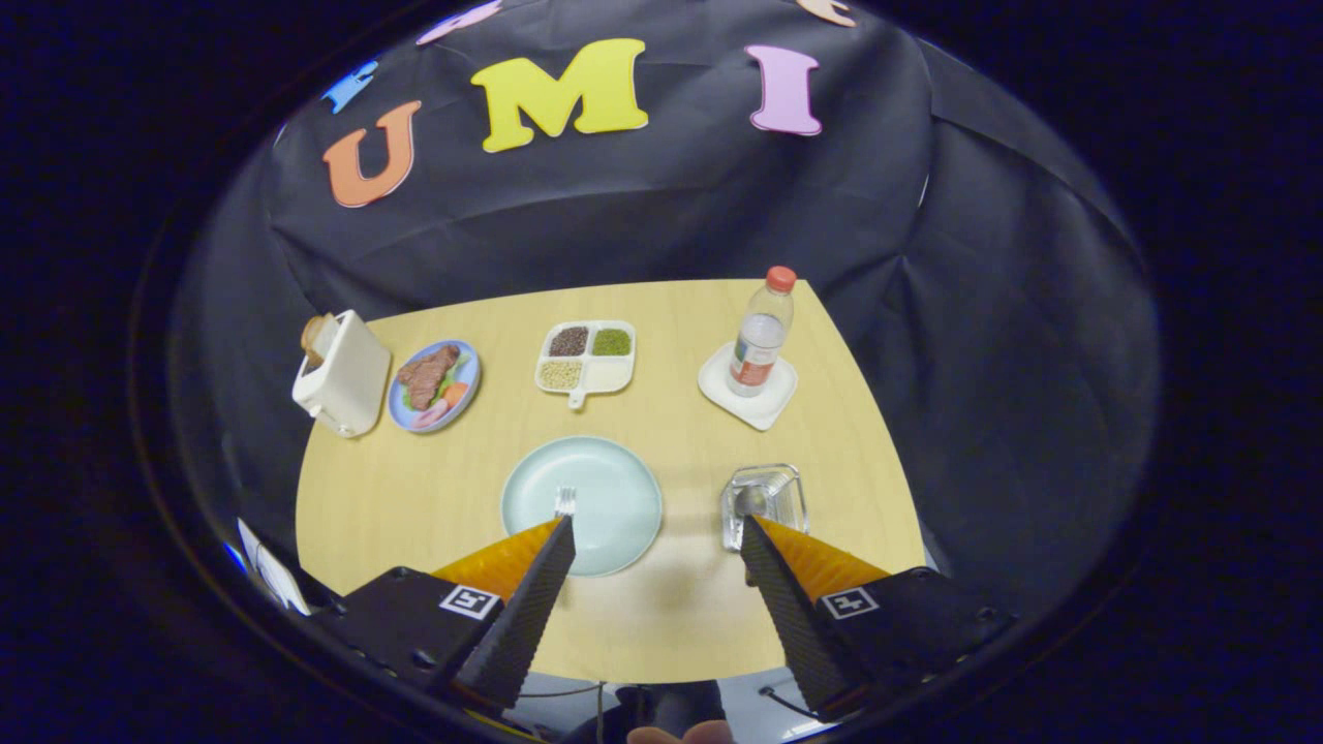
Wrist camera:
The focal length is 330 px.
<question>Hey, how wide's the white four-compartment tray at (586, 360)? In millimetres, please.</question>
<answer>155mm.</answer>
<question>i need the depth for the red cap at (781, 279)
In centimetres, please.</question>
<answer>31.7cm.</answer>
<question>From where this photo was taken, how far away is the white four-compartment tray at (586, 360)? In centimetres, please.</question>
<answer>50.0cm.</answer>
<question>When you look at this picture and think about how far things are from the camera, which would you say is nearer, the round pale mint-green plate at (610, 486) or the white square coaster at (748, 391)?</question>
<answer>The round pale mint-green plate.</answer>
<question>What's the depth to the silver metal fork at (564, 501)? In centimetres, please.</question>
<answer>36.1cm.</answer>
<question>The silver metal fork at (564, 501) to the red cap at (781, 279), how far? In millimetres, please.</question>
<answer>378mm.</answer>
